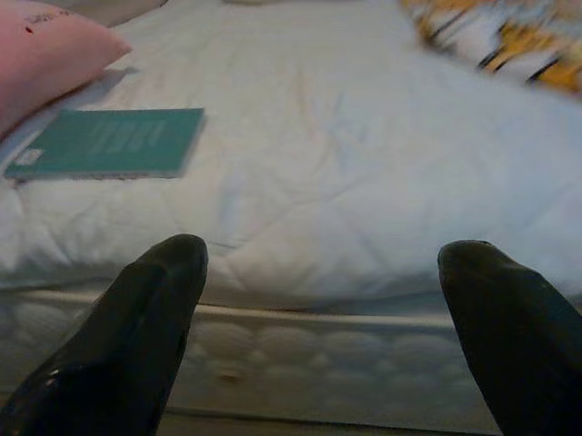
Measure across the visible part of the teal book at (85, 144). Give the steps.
Real size ≈ 21.8 cm
Edges: (24, 147), (195, 141)
Size in the image = √((195 − 24)² + (147 − 141)²) = 171 px
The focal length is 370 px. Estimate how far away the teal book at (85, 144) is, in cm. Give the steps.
Depth = focal length × real size ÷ size in the image = 370 × 21.8 ÷ 171 = 47.2 cm
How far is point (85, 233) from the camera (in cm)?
38.1
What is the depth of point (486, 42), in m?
0.642
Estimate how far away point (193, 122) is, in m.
0.512
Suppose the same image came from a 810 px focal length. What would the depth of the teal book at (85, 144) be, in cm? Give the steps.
Depth = focal length × real size ÷ size in the image = 810 × 21.8 ÷ 171 = 103.3 cm
